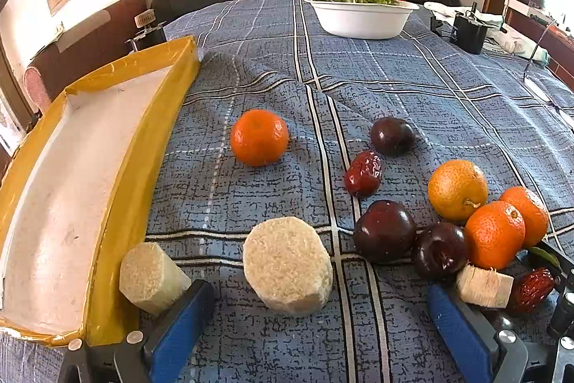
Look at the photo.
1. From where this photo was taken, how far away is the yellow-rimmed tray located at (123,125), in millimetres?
183 mm.
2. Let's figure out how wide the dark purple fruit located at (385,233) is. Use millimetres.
26 mm.
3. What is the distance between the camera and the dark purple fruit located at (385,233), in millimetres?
107 mm.
